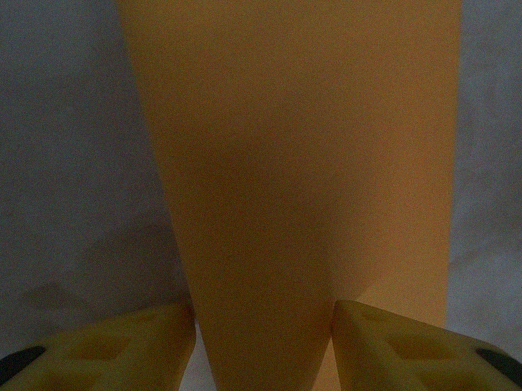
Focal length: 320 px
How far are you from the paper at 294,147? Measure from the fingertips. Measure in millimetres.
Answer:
50
